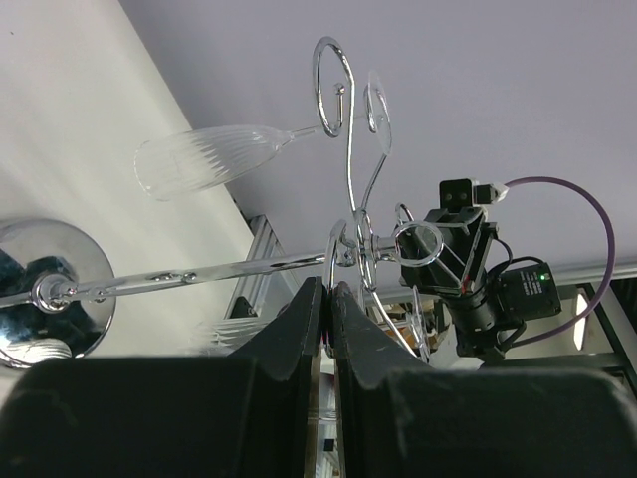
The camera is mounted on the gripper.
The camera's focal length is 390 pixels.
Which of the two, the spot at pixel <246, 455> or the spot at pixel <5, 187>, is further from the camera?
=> the spot at pixel <5, 187>
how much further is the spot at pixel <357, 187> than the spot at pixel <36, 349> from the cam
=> 41.6 cm
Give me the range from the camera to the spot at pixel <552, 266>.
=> 84.0 cm
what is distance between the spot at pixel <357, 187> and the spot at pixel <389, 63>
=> 23.9 cm
